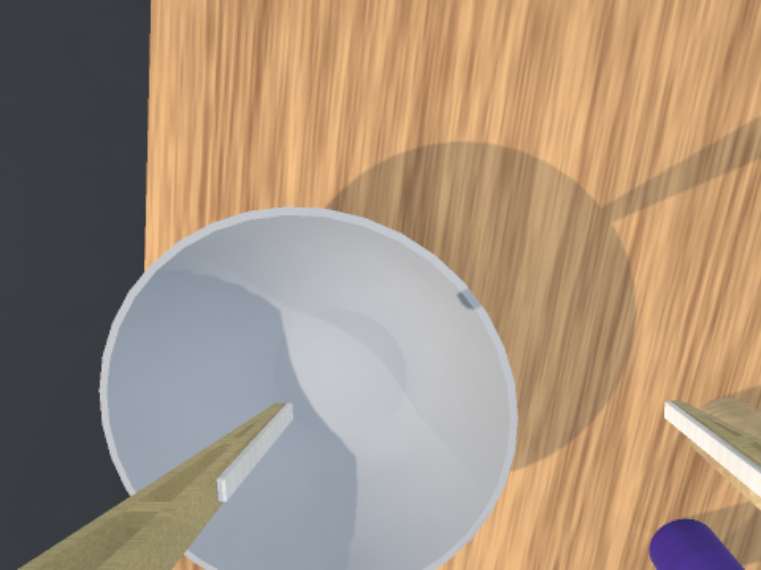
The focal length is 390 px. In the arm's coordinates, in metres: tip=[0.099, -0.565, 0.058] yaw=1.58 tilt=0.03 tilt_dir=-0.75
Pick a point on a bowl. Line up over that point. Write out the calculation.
Bowl: at (351, 377)
Where the gripper would land: (469, 349)
Offset right in the picture ≈ -0.059 m
Offset up in the picture ≈ -0.023 m
Picture right, in the arm's axes = (cos(yaw), sin(yaw)) = (cos(1.58), sin(1.58)) = (-0.009, 1.000)
Picture up, in the arm's axes = (-sin(yaw), cos(yaw)) = (-1.000, -0.009)
Move = offset right · picture right + offset up · picture up = -0.059 · (-0.009, 1.000) + (-0.023) · (-1.000, -0.009) = (0.024, -0.059) m
New position = tip + move = (0.099, -0.565) + (0.024, -0.059) = (0.123, -0.624) m
Distance to move = √(0.024² + (-0.059)²) = 0.064 m
Lined up to begin with (within 0.02 m)? 0.064 ≥ 0.02, so no
